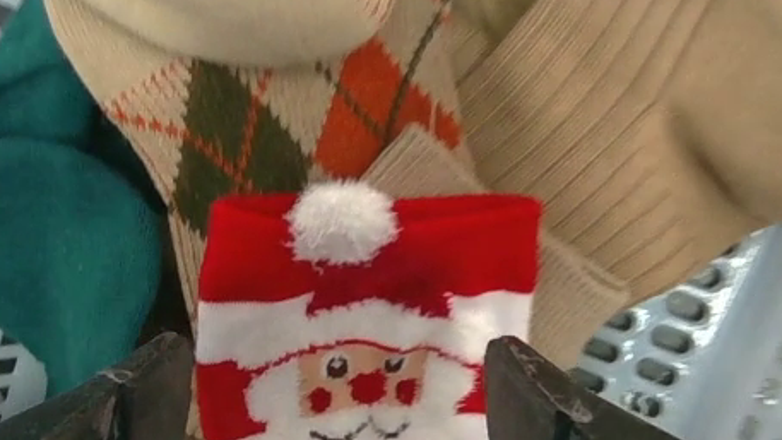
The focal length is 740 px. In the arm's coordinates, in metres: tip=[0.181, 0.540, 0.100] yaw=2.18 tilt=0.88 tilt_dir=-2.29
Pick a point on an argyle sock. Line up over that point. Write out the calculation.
Argyle sock: at (305, 103)
Where the gripper would land: (341, 346)
Offset right in the image ≈ -0.012 m
Offset up in the image ≈ 0.054 m
Image right, in the arm's axes = (cos(yaw), sin(yaw)) = (cos(2.18), sin(2.18)) = (-0.572, 0.820)
Image up, in the arm's axes = (-sin(yaw), cos(yaw)) = (-0.820, -0.572)
Move = offset right · image right + offset up · image up = -0.012 · (-0.572, 0.820) + 0.054 · (-0.820, -0.572) = (-0.037, -0.041) m
Target = tip + move = (0.181, 0.540) + (-0.037, -0.041) = (0.144, 0.499) m
Distance to move = √((-0.037)² + (-0.041)²) = 0.055 m
Lined up already (within 0.02 m)? 0.055 ≥ 0.02, so no
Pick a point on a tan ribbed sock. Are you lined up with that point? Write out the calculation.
Tan ribbed sock: at (690, 103)
Where the gripper would land: (341, 346)
Offset right in the image ≈ 0.071 m
Offset up in the image ≈ 0.051 m
Image right, in the arm's axes = (cos(yaw), sin(yaw)) = (cos(2.18), sin(2.18)) = (-0.572, 0.820)
Image up, in the arm's axes = (-sin(yaw), cos(yaw)) = (-0.820, -0.572)
Move = offset right · image right + offset up · image up = 0.071 · (-0.572, 0.820) + 0.051 · (-0.820, -0.572) = (-0.082, 0.029) m
Target = tip + move = (0.181, 0.540) + (-0.082, 0.029) = (0.099, 0.569) m
Distance to move = √((-0.082)² + 0.029²) = 0.087 m
Lined up (within 0.02 m)? 0.087 ≥ 0.02, so no
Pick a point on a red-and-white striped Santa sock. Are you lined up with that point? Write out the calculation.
Red-and-white striped Santa sock: at (365, 410)
Where the gripper would land: (341, 346)
Offset right in the image ≈ 0.003 m
Offset up in the image ≈ -0.014 m
Image right, in the arm's axes = (cos(yaw), sin(yaw)) = (cos(2.18), sin(2.18)) = (-0.572, 0.820)
Image up, in the arm's axes = (-sin(yaw), cos(yaw)) = (-0.820, -0.572)
Move = offset right · image right + offset up · image up = 0.003 · (-0.572, 0.820) + (-0.014) · (-0.820, -0.572) = (0.010, 0.010) m
Target = tip + move = (0.181, 0.540) + (0.010, 0.010) = (0.191, 0.550) m
Distance to move = √(0.010² + 0.010²) = 0.014 m
Lined up (within 0.02 m)? 0.014 < 0.02, so yes
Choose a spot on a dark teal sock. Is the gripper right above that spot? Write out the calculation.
Dark teal sock: at (33, 220)
Where the gripper would land: (341, 346)
Offset right in the image ≈ -0.080 m
Offset up in the image ≈ 0.028 m
Image right, in the arm's axes = (cos(yaw), sin(yaw)) = (cos(2.18), sin(2.18)) = (-0.572, 0.820)
Image up, in the arm's axes = (-sin(yaw), cos(yaw)) = (-0.820, -0.572)
Move = offset right · image right + offset up · image up = -0.080 · (-0.572, 0.820) + 0.028 · (-0.820, -0.572) = (0.023, -0.082) m
Target = tip + move = (0.181, 0.540) + (0.023, -0.082) = (0.204, 0.458) m
Distance to move = √(0.023² + (-0.082)²) = 0.085 m
Lined up (within 0.02 m)? 0.085 ≥ 0.02, so no
